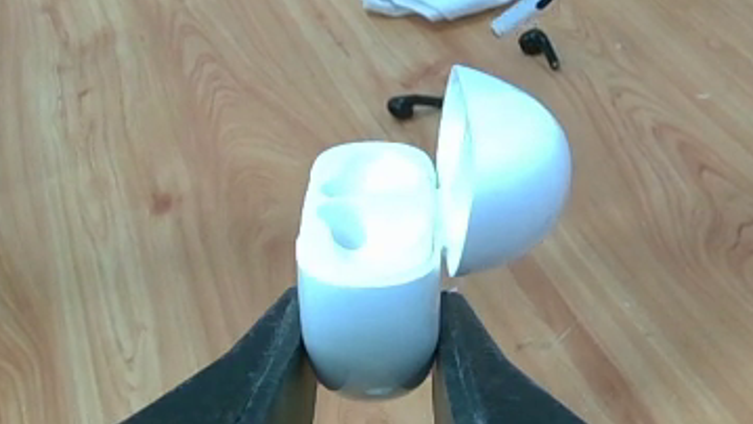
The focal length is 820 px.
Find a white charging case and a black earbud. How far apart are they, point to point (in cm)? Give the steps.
White charging case: at (386, 215), depth ≈ 11.4 cm
Black earbud: at (535, 43), depth ≈ 49.0 cm
Gap across the image ≈ 12.6 cm
Depth gap = 49.0 − 11.4 = 37.6 cm
Distance = √(gap across the image² + depth gap²) = √(12.6² + 37.6²) = 39.7 cm
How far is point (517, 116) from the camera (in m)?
0.112
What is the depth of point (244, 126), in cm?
48.2
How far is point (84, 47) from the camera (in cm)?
56.4
